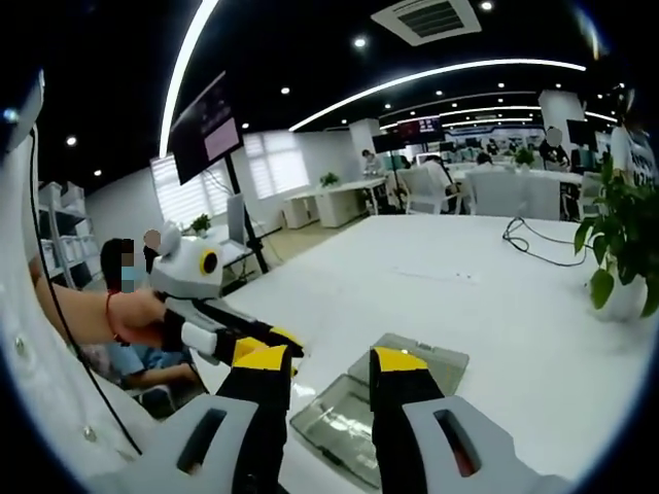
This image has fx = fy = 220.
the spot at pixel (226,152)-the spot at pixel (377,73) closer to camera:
The spot at pixel (226,152)
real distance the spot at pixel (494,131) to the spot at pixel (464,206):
17.6 ft
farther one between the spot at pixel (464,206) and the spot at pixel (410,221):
The spot at pixel (464,206)
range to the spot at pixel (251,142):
15.6 ft
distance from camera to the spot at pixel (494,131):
14.5 ft
